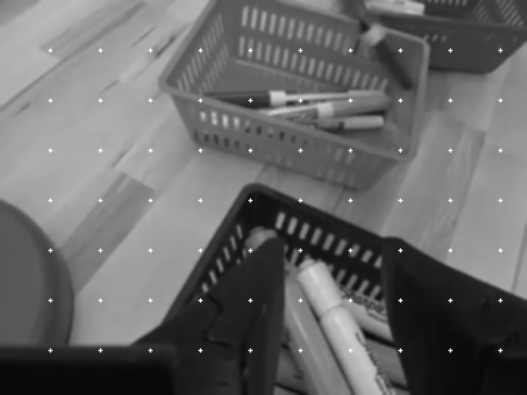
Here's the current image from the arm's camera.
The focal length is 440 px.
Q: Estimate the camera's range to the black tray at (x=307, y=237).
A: roughly 22.8 cm
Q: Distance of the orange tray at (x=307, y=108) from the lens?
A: roughly 29.8 cm
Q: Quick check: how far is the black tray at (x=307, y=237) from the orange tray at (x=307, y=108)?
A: roughly 10.8 cm
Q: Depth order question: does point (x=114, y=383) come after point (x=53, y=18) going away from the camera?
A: no
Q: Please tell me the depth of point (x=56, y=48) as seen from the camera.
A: roughly 34.0 cm
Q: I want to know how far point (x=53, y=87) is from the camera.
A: roughly 31.9 cm
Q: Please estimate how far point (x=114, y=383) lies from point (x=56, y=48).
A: roughly 35.8 cm
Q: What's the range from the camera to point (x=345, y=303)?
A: roughly 22.8 cm
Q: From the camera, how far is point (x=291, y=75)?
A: roughly 34.2 cm
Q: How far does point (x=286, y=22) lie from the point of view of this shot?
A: roughly 31.3 cm
